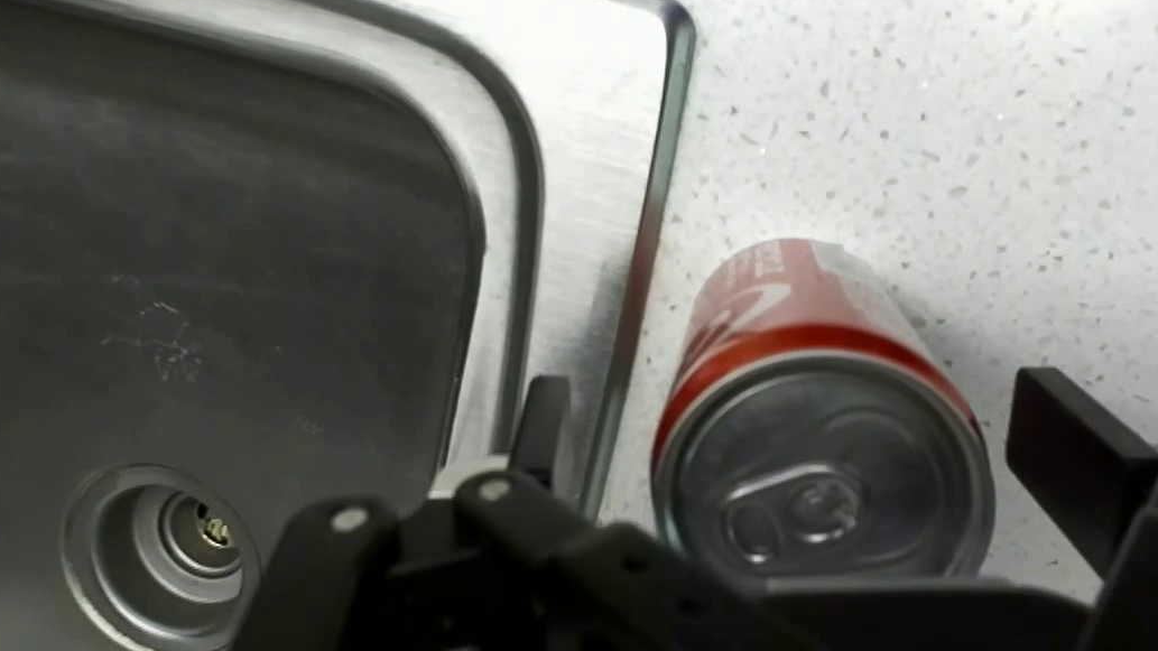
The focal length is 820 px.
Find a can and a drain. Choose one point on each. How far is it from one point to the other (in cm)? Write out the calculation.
Can: pixel (821, 480), depth ≈ 13.5 cm
Drain: pixel (158, 552), depth ≈ 47.4 cm
Difference in the image plane ≈ 32.7 cm
Depth difference = 47.4 - 13.5 = 33.9 cm
Distance = √(difference in the image plane² + depth difference²) = √(32.7² + 33.9²) = 47.1 cm
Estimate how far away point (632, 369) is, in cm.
23.9
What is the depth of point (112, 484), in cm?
43.7
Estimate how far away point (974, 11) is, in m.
0.205
